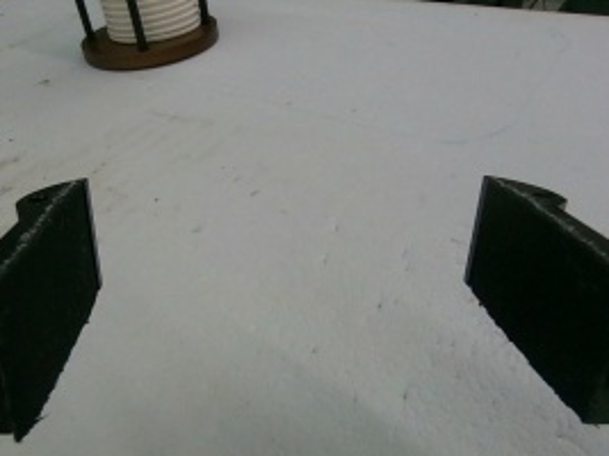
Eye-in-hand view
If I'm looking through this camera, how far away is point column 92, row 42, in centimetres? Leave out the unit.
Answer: 36.5
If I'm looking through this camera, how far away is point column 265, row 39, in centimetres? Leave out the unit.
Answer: 37.2
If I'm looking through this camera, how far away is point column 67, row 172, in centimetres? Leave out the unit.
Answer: 23.9
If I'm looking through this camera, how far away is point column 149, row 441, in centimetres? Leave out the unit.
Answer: 13.0
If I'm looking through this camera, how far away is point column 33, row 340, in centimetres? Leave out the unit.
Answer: 7.6
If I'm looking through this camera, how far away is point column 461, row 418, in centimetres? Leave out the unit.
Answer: 13.5
